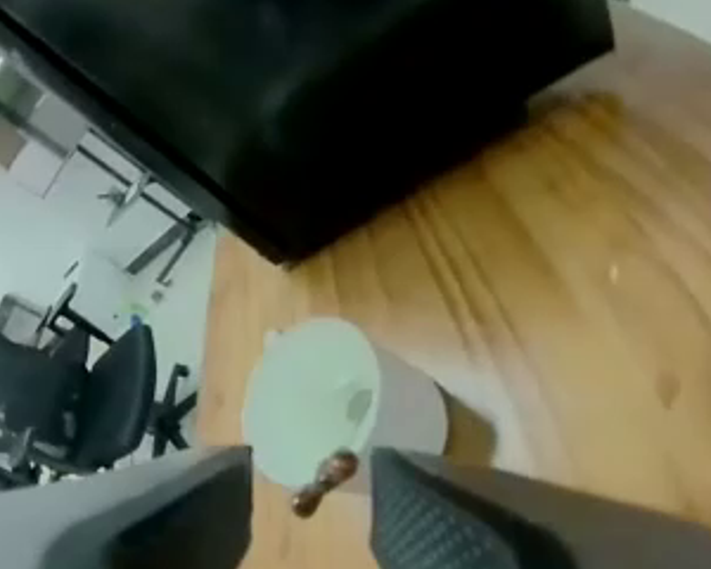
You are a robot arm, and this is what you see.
**Question:** Estimate the camera's range to the cup at column 325, row 392. Give it in cm.
**Answer:** 18

**Question:** From where the camera is, is the spot at pixel column 221, row 266 the more distant one compared to the spot at pixel column 276, row 5? Yes or no?
**Answer:** Yes.

**Question:** Which of the spot at pixel column 155, row 437 and the spot at pixel column 430, row 186 is at the front, depth-wise?
**Answer:** spot at pixel column 430, row 186

**Question:** What is the distance between the camera and the spot at pixel column 188, row 352? Give it in cm.
**Answer:** 166

